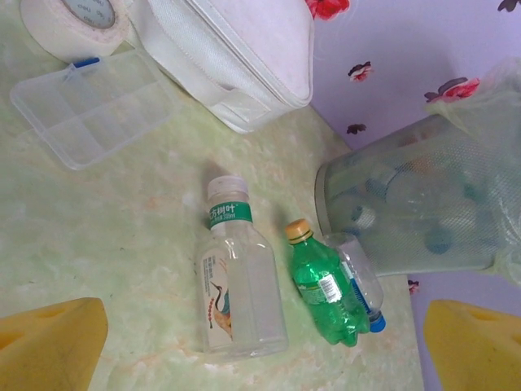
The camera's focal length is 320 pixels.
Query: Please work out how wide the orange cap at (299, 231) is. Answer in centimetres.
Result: 2.8 cm
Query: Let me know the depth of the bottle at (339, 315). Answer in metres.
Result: 0.378 m
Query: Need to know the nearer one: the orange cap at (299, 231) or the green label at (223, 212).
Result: the green label
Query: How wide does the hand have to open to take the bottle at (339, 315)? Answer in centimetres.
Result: 5.7 cm
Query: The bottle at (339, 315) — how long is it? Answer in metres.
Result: 0.167 m
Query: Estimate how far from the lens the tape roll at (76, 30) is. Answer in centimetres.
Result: 22.7 cm
